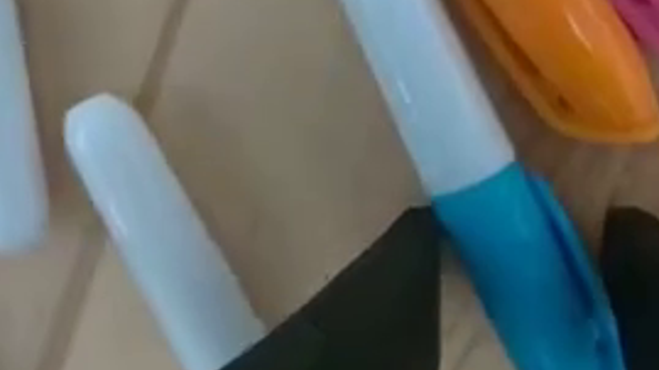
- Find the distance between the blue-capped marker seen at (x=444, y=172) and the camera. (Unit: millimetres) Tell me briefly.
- The estimated depth of the blue-capped marker seen at (x=444, y=172) from the camera is 93 millimetres.
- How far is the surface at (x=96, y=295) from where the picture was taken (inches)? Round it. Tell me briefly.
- Seen from the camera, the surface at (x=96, y=295) lies at a depth of 4 inches.
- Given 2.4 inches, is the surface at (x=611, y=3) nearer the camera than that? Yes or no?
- No
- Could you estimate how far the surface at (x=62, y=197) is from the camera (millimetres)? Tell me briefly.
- From the viewpoint of this photo, the surface at (x=62, y=197) is 111 millimetres away.
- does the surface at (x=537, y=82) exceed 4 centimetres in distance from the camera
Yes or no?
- Yes
